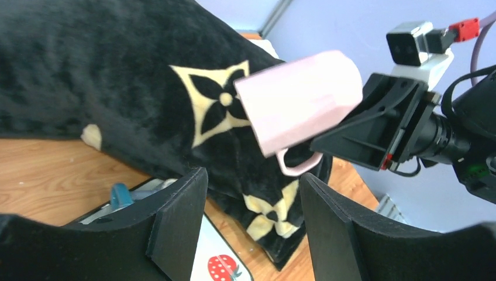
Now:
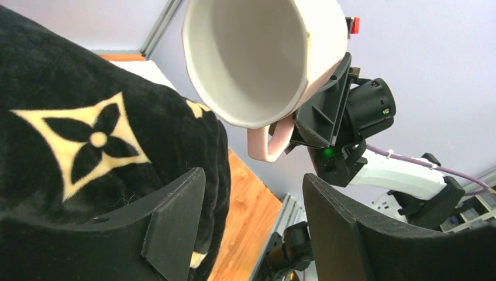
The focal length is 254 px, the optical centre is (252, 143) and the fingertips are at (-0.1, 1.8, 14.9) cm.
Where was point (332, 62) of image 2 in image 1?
out of view
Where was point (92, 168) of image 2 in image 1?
[217, 124]
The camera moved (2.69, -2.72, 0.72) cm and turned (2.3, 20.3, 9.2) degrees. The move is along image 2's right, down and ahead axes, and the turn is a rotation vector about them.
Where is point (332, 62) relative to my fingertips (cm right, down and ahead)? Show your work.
Match in image 1: out of view, so can't triangulate
Depth ~ 14.1 cm
Right of the camera = (x - centre x) * depth / focal length = (332 - 252) * 14.1 / 254 = 4.4 cm
Down from the camera = (y - centre y) * depth / focal length = (62 - 143) * 14.1 / 254 = -4.5 cm
Offset = (right, down, depth) - fingertips = (4.4, -4.5, 14.1) - (-0.1, 1.8, 14.9) = (4.5, -6.3, -0.8) cm
Would closing now pinch that exact spot? no
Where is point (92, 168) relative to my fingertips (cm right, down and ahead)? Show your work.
Match in image 1: (217, 124)
Lens distortion: small, but the parallax is too slight for a reliable depth
Depth ~ 31.1 cm
Right of the camera ~ -19.9 cm
Down from the camera ~ 3.2 cm
Offset = (right, down, depth) - fingertips = (-19.9, 3.2, 31.1) - (-0.1, 1.8, 14.9) = (-19.8, 1.4, 16.2) cm
Would closing now pinch that exact spot? no
